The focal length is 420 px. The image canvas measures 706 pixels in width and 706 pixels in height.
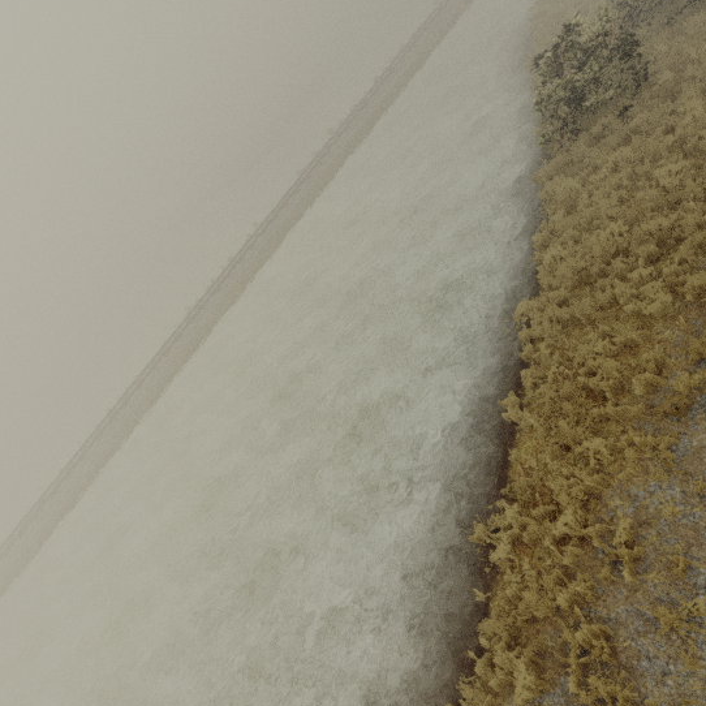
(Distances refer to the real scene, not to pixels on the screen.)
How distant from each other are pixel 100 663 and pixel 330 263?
63.5ft

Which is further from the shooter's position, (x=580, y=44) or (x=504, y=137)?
(x=504, y=137)

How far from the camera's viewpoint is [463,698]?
6.97m

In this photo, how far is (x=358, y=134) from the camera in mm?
32326

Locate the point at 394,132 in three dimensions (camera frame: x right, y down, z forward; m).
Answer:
(2.69, -14.93, 28.46)

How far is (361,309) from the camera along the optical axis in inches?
679

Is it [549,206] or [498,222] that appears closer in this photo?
[549,206]

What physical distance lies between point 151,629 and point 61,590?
33.8ft

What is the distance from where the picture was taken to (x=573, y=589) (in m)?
6.63

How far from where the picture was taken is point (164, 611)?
13.8 m

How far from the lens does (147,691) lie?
12068 mm

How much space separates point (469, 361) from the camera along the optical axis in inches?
456

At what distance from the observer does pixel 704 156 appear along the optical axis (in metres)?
10.2

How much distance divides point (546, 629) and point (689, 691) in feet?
5.81

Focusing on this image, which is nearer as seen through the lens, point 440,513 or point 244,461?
point 440,513

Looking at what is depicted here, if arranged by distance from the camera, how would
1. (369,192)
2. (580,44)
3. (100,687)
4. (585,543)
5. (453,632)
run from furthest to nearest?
(369,192) > (100,687) > (580,44) > (453,632) > (585,543)

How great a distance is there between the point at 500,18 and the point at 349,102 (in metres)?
20.5

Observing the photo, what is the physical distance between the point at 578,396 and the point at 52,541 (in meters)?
29.4

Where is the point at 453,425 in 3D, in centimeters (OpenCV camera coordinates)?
(251, 182, 1061)

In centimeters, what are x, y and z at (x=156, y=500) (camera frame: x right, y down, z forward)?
(-928, 697, 1915)

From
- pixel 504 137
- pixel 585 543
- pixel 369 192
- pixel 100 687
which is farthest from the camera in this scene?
pixel 369 192
